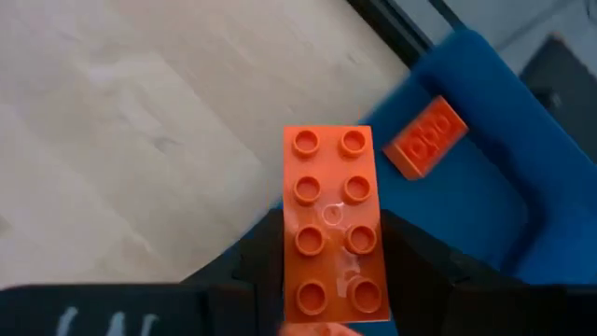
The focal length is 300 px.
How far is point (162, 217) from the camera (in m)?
0.200
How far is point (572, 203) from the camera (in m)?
0.233
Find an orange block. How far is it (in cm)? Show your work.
Pixel: (334, 269)
Edge pixels: (284, 224), (379, 223)
Size in the image = √((379 − 284)² + (224 − 223)²) = 95 px
Real size ≈ 3.0 cm
Distance = focal length × real size ÷ size in the image = 300 × 3.0 ÷ 95 = 9.5 cm
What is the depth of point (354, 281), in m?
0.086
